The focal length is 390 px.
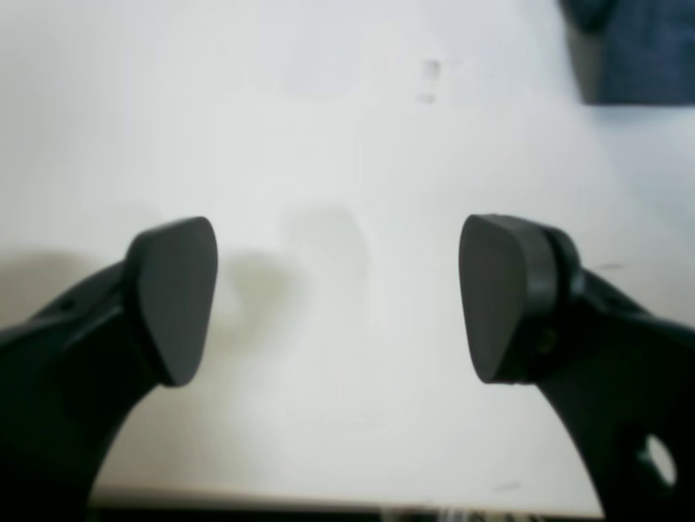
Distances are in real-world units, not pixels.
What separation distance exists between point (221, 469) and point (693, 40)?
0.28 metres

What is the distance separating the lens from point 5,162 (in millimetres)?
196

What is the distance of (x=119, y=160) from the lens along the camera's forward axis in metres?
0.19

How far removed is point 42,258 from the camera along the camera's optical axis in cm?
18.8

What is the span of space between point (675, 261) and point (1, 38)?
34.3 centimetres

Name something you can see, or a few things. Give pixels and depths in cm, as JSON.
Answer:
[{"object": "T-shirt", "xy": [688, 51], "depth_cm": 17.8}]

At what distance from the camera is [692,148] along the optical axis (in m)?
0.17

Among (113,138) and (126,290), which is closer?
(126,290)

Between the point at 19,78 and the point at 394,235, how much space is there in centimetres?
20.8

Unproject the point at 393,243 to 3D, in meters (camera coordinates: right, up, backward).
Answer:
(0.021, 0.008, -0.177)

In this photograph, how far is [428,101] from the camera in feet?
0.62

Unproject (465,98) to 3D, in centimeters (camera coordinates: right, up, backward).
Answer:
(5.6, 7.7, -18.7)

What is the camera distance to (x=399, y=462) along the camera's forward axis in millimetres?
160

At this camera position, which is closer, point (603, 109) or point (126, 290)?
point (126, 290)

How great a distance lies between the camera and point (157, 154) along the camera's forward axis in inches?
7.60

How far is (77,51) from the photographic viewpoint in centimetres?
20.4

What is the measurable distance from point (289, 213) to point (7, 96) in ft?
0.53

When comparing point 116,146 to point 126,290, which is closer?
point 126,290
